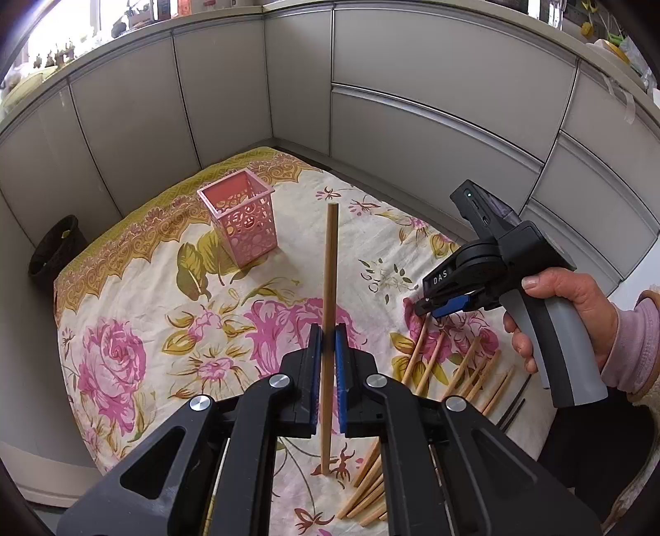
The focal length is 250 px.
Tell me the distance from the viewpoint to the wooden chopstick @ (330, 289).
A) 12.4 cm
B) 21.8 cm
A
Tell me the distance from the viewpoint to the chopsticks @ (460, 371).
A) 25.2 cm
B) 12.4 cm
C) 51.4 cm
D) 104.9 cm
A
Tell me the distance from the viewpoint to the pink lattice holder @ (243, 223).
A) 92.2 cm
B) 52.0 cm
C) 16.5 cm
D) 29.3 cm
D
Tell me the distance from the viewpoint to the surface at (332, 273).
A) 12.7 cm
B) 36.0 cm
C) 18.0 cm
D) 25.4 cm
A
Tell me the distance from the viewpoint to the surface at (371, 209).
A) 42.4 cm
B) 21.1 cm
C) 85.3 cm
A
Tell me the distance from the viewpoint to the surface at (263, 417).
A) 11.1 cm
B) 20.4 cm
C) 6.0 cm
C
